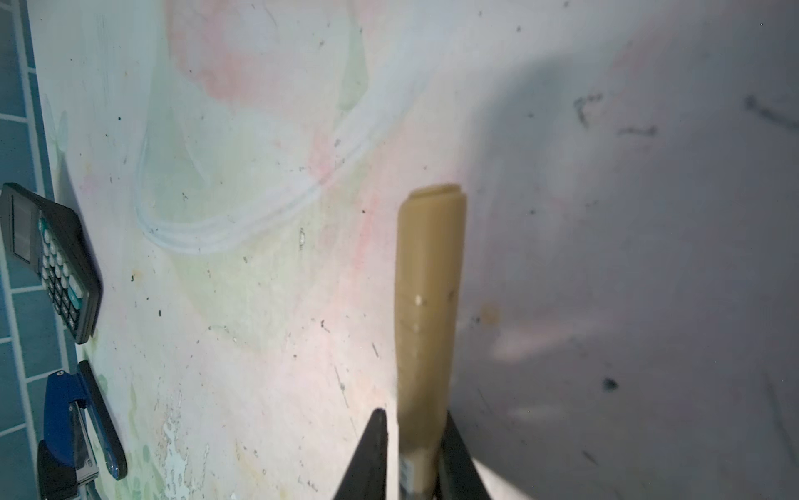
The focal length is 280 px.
the stapler at column 76, row 469 along-axis distance ahead of gripper ... 12.0 cm
gripper-frame up/down to the stapler at column 76, row 469 ... 23.6 cm down
TCP lateral offset to the stapler at column 76, row 469 ... 35.7 cm to the left
L/R of the black calculator w.r.t. gripper ... left
